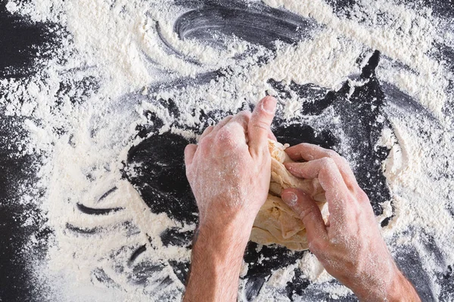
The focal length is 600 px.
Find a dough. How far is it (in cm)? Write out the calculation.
Pixel: (279, 212)
Edge pixels: (281, 244), (284, 146)
Apparent span = sqrt((284 - 281)**2 + (244 - 146)**2) = 98 px
Physical span ~ 11.5 cm
Depth = focal length * physical span / apparent span = 600 * 11.5 / 98 = 70.4 cm
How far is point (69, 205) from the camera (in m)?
0.75
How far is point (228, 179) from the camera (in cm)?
67.2
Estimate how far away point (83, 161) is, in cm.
75.2
